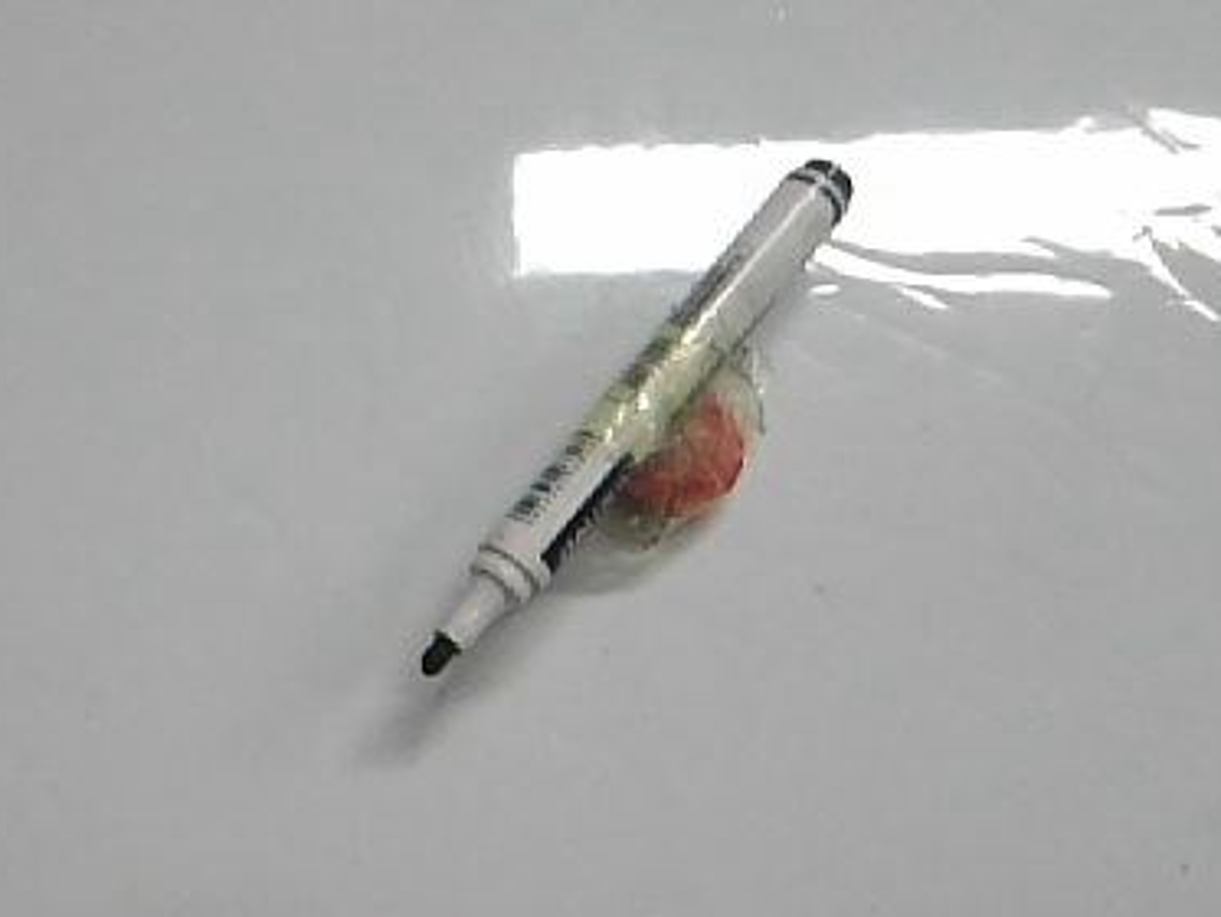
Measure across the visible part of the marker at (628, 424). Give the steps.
Physical size ≈ 13.4 cm
Endpoints: (424, 670), (842, 170)
Apparent size = √((842 - 424)² + (670 - 170)²) = 652 px
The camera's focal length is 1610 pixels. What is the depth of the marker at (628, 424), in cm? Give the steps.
Depth = focal length × physical size / apparent size = 1610 × 13.4 / 652 = 33.1 cm
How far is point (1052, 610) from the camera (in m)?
0.328
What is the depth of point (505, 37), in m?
0.361
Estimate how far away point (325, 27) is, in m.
0.360
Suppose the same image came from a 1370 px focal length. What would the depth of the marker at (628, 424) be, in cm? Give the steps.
Depth = focal length × physical size / apparent size = 1370 × 13.4 / 652 = 28.2 cm
